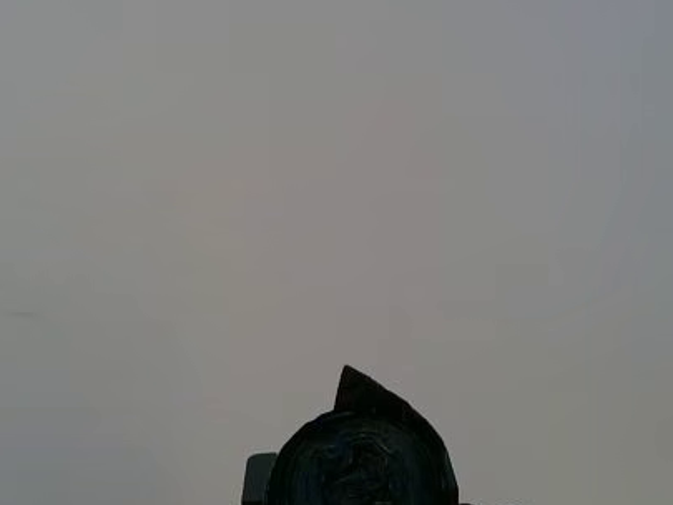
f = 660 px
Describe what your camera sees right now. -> A plain, dull grey surface fills most of the view. At the bottom edge there is a dark, rounded shape with a pointed piece sticking up from it, and a smaller dark grey piece beside it on the left.
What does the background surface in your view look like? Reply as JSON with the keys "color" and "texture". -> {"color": "grey", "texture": "mostly plain and smooth"}
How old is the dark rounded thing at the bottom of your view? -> I can't tell from the photo.
I want to know how far the point at (353,490) is from the camera. No need to be exact. -> Maybe 5 in.
